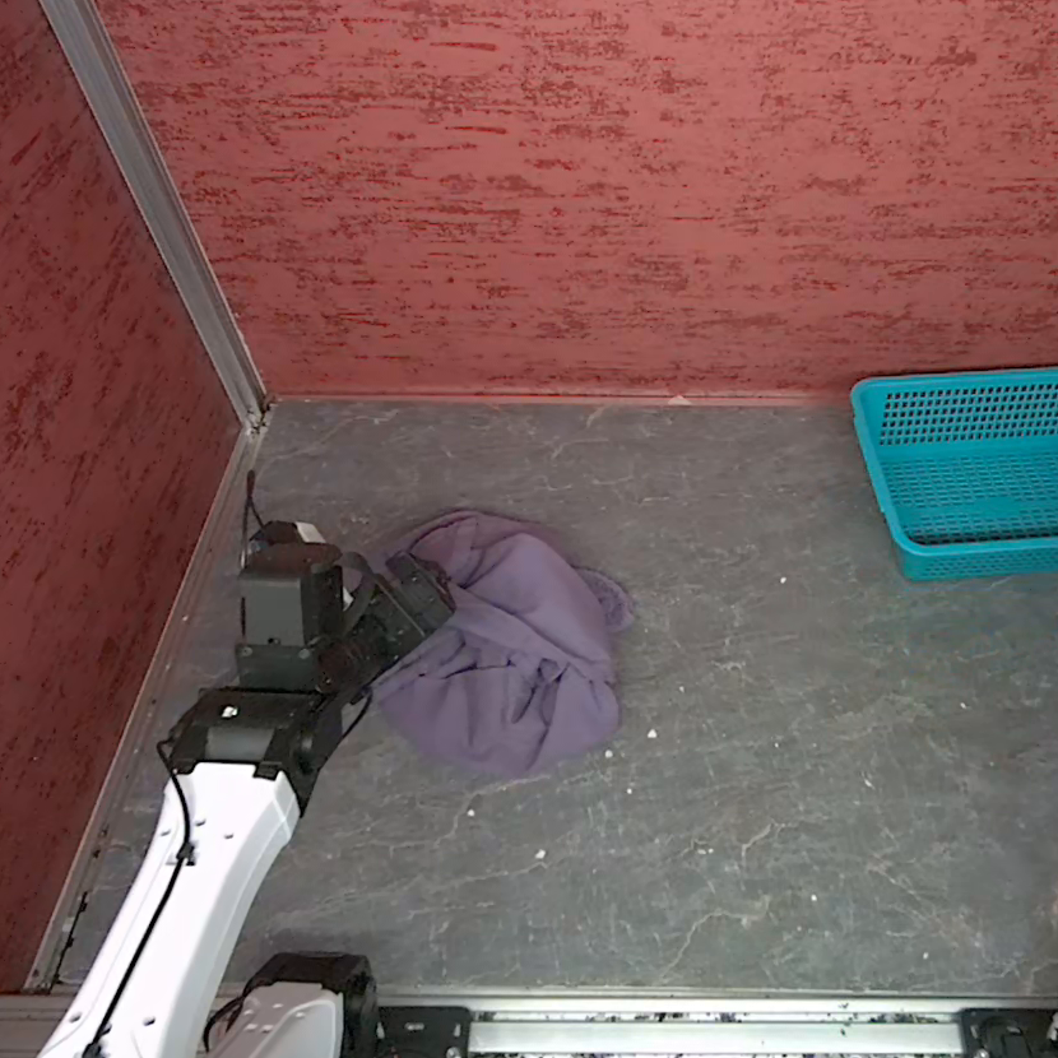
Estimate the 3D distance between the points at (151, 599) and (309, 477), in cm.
22.8
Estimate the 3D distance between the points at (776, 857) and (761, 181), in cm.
69.8
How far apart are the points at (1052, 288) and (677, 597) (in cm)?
59.5
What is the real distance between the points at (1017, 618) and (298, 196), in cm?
93.5
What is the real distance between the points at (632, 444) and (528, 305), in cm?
21.9
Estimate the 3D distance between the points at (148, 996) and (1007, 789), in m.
0.759
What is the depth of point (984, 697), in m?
0.973
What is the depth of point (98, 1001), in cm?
42.7
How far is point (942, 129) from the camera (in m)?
0.961
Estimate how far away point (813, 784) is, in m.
0.915
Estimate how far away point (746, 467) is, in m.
1.174
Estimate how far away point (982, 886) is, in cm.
85.4
